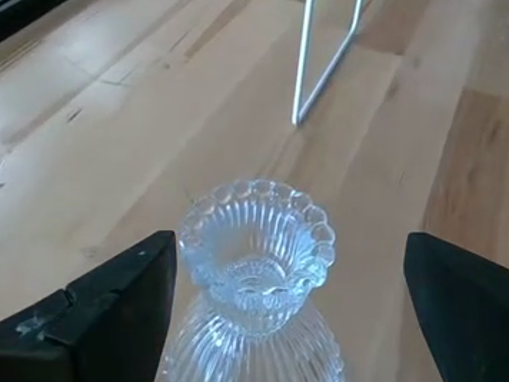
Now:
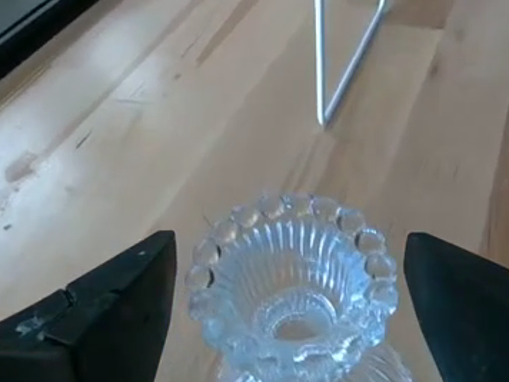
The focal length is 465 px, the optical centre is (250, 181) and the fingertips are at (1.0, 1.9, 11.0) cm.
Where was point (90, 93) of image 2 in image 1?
[81, 72]
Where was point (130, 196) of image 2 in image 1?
[119, 169]
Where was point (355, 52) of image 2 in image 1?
[328, 65]
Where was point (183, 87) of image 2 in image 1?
[171, 78]
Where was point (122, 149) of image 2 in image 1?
[110, 126]
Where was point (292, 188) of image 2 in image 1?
[265, 175]
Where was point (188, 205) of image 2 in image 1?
[171, 180]
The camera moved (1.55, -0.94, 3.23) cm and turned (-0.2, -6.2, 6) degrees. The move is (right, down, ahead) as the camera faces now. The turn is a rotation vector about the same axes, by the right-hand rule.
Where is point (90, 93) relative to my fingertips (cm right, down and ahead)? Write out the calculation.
Match in image 1: (81, 72)
Lens distortion: small
Without the rotation = (81, 72) rotated by (0.2, 6.2, -6) degrees = (126, 89)
Parallax in x = 126 - 90 = 36 px
Pixels from centre = 126 - 250 = -124 px
Depth = (focal length * move right - pixels from centre * move ahead) / parallax = (465 * 1.55 - (-124) * 3.23) / 36 = (720.75 - (-400.52)) / 36 = 1121.27 / 36 = 31.1 cm
Right of the camera = (x - centre x) * depth / focal length = (90 - 250) * 31.1 / 465 = -10.7 cm
Down from the camera = (y - centre y) * depth / focal length = (93 - 181) * 31.1 / 465 = -5.9 cm
Offset = (right, down, depth) - fingertips = (-10.7, -5.9, 31.1) - (1.0, 1.9, 11.0) = (-11.7, -7.8, 20.1) cm
Is that point where the fingertips would close? no
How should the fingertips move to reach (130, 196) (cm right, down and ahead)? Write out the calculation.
Match in image 1: (119, 169)
Lens distortion: small
Without the rotation = (119, 169) rotated by (0.2, 6.2, -6) degrees = (171, 179)
Parallax in x = 171 - 130 = 41 px
Pixels from centre = 171 - 250 = -79 px
Depth = (focal length * move right - pixels from centre * move ahead) / parallax = (465 * 1.55 - (-79) * 3.23) / 41 = (720.75 - (-255.17)) / 41 = 975.92 / 41 = 23.8 cm
Right of the camera = (x - centre x) * depth / focal length = (130 - 250) * 23.8 / 465 = -6.1 cm
Down from the camera = (y - centre y) * depth / focal length = (196 - 181) * 23.8 / 465 = 0.8 cm
Offset = (right, down, depth) - fingertips = (-6.1, 0.8, 23.8) - (1.0, 1.9, 11.0) = (-7.1, -1.1, 12.8) cm
Is that point where the fingertips would close? no
